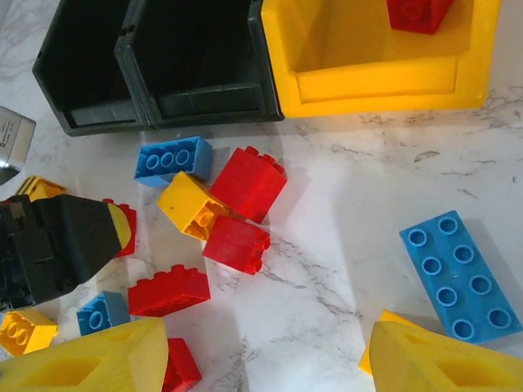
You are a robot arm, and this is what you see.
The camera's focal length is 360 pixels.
I need the width of the long blue brick at x=459, y=275. Use a full sentence.
The long blue brick at x=459, y=275 is approximately 3.2 cm in width.

Find which of the yellow bin at x=375, y=80 and the long blue brick at x=459, y=275 lies farther from the camera. Use a full sentence.
Of the yellow bin at x=375, y=80 and the long blue brick at x=459, y=275, the one with the larger depth is the yellow bin.

In the real world, how long is the long blue brick at x=459, y=275? Use a full sentence.
The longest side of the long blue brick at x=459, y=275 is approximately 6.2 cm.

How far is the long blue brick at x=459, y=275 from the yellow bin at x=375, y=80? Reply in plain English.
Straight-line distance, the long blue brick at x=459, y=275 to the yellow bin at x=375, y=80: 11.7 cm.

